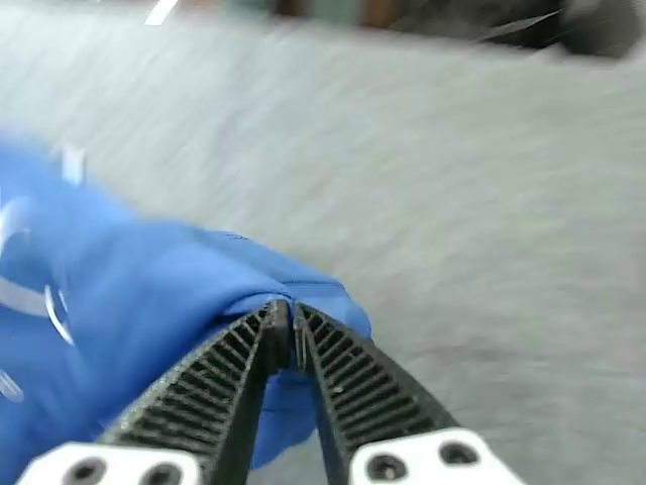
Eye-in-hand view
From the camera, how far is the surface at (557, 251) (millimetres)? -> Roughly 356 mm from the viewpoint.
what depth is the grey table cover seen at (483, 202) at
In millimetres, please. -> About 374 mm from the camera.
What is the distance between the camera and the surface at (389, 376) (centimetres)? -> Its depth is about 10 cm.
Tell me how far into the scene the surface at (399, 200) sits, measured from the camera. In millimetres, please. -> 371 mm or so.
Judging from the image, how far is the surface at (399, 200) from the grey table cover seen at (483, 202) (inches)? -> ~3 in
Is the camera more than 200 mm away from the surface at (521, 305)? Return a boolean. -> true
